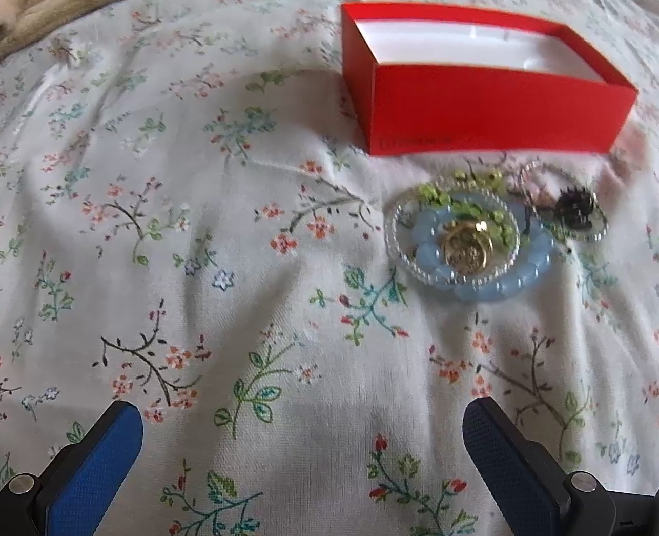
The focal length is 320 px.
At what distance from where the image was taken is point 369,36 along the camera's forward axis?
205 millimetres

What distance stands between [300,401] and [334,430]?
1.7cm

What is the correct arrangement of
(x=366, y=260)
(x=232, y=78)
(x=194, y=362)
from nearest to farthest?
1. (x=194, y=362)
2. (x=366, y=260)
3. (x=232, y=78)

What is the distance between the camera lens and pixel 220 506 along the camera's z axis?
0.374 ft

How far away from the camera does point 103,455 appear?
7.3 centimetres

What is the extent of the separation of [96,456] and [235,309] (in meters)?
0.092

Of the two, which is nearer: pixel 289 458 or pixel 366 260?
pixel 289 458

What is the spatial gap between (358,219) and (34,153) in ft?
0.982

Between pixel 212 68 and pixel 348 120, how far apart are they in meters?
0.127

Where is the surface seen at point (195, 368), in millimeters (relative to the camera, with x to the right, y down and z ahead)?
(-56, 42, 146)

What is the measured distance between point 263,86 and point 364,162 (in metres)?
0.097

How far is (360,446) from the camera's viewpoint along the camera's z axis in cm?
12.6

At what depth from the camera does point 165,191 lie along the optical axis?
0.629ft

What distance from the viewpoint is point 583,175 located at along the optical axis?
0.642 feet

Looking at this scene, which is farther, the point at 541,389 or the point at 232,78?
the point at 232,78

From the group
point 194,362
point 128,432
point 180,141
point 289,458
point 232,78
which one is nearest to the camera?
point 128,432

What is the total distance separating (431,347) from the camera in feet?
0.485

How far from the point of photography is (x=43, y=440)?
0.414ft

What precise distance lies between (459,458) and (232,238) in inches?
5.42

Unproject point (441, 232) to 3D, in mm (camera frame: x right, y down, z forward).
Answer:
(54, -17, 174)

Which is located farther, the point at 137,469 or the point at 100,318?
the point at 100,318

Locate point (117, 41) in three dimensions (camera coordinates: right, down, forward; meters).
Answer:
(-0.245, -0.275, 0.333)

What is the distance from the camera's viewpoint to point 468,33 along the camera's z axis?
0.212m
